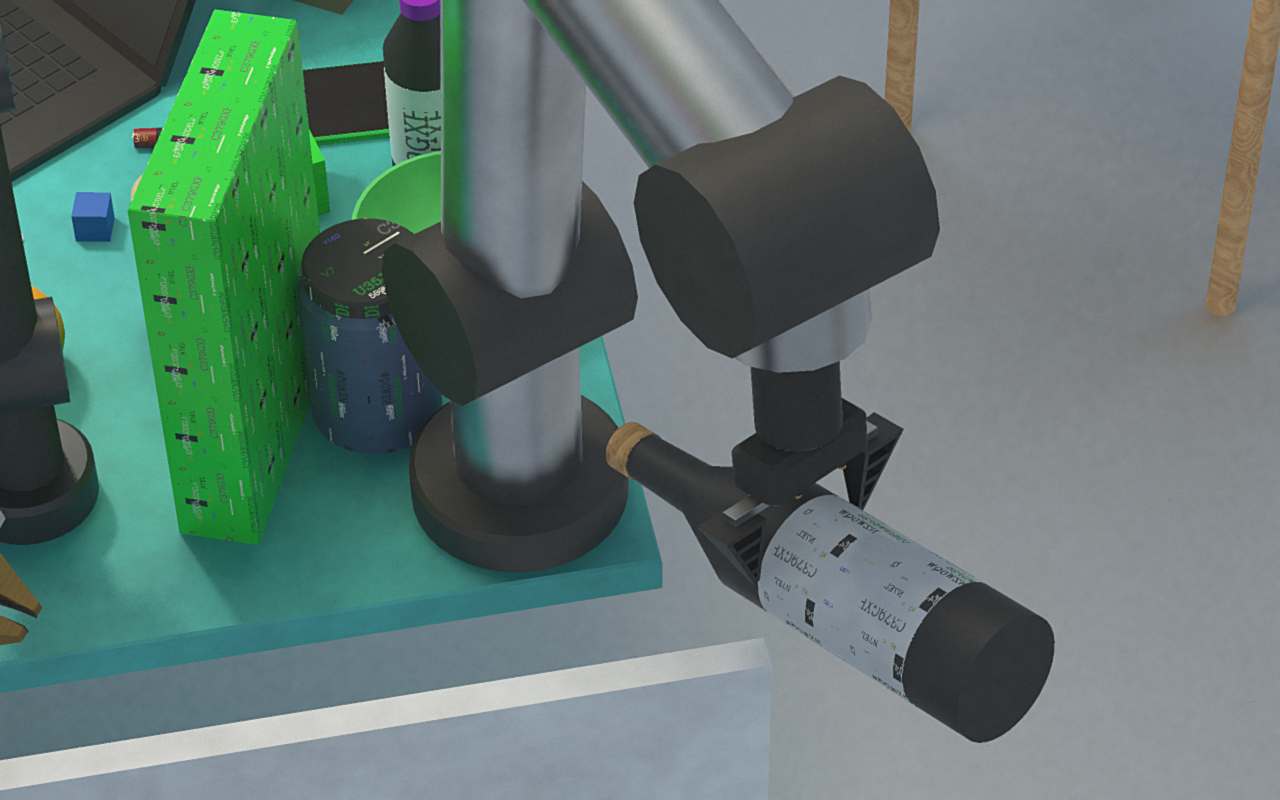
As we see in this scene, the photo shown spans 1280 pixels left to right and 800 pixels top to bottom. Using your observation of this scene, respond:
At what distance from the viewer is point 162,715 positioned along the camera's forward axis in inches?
116.82

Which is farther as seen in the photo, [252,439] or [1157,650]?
[1157,650]

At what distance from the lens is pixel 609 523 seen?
2.259m

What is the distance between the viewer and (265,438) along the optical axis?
224.6 centimetres

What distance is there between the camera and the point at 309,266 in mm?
2239

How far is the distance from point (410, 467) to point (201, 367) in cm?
18.1

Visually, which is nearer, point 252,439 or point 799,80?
point 252,439

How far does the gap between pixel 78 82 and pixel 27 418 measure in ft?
1.384

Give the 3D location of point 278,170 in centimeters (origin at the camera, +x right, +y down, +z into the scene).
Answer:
(-22.4, -14.2, 218.2)

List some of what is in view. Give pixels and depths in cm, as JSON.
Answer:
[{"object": "box", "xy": [229, 273], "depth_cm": 210.3}, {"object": "jar", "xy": [359, 342], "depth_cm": 223.6}]

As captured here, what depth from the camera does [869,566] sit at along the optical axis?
74.41 inches

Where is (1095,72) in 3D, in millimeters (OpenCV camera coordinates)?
(454, -327, 3506)

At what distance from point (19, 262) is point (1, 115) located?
0.424 meters

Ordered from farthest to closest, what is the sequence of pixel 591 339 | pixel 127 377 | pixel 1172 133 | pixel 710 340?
pixel 1172 133, pixel 127 377, pixel 591 339, pixel 710 340

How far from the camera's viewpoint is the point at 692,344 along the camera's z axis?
10.682 feet

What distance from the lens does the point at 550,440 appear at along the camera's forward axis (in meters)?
2.208

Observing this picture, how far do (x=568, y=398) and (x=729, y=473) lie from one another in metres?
0.244

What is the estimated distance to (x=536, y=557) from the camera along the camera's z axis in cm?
223.8
